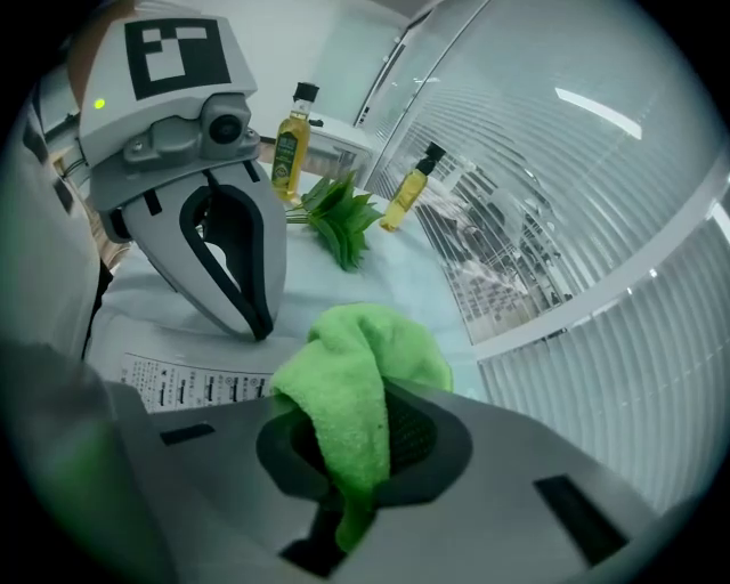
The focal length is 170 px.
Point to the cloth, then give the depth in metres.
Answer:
(363, 363), 0.088 metres

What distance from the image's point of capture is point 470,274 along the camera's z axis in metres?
0.362

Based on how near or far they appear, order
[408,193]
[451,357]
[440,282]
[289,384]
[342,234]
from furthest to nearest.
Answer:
[440,282] > [408,193] > [451,357] > [342,234] > [289,384]

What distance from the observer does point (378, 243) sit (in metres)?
0.347

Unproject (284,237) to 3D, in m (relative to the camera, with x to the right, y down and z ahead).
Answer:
(-0.056, -0.037, 0.108)

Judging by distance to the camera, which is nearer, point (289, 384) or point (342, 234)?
point (289, 384)

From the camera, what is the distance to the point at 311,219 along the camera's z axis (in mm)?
249

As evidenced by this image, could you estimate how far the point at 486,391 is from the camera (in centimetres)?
27.4

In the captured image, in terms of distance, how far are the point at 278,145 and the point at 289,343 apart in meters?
0.309

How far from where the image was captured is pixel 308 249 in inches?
10.32

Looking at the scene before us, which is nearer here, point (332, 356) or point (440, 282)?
point (332, 356)

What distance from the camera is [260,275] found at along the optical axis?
3.65 inches

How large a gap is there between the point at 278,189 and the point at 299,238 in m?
0.123

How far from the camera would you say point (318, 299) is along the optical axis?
225mm

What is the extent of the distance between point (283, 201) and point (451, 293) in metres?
0.404

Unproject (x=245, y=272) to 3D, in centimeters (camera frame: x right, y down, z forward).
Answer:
(-7.5, -1.3, 9.3)

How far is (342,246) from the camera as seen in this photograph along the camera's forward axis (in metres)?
0.250

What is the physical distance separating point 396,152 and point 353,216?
0.907m
